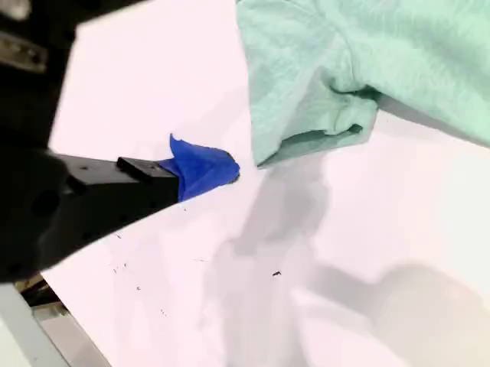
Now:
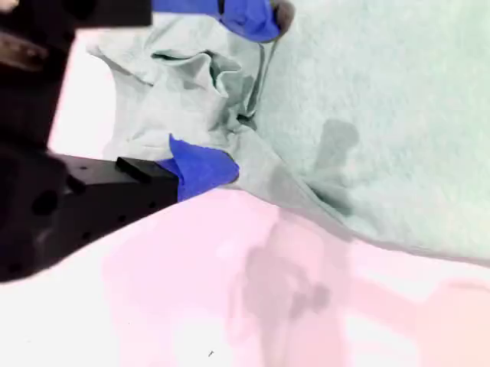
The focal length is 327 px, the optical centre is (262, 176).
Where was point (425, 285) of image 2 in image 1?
out of view
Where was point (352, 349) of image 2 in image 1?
out of view
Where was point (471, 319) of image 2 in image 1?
out of view
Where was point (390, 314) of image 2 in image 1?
out of view
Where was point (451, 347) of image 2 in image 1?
out of view
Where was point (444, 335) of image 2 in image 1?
out of view
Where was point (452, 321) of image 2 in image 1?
out of view
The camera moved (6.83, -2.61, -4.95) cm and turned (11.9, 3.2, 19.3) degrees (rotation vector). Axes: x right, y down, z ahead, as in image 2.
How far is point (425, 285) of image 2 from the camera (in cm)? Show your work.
Match in image 1: out of view, so can't triangulate
Estimated depth ≈ 14.0 cm
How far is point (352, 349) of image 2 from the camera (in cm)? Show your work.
Match in image 1: out of view, so can't triangulate
Estimated depth ≈ 15.6 cm
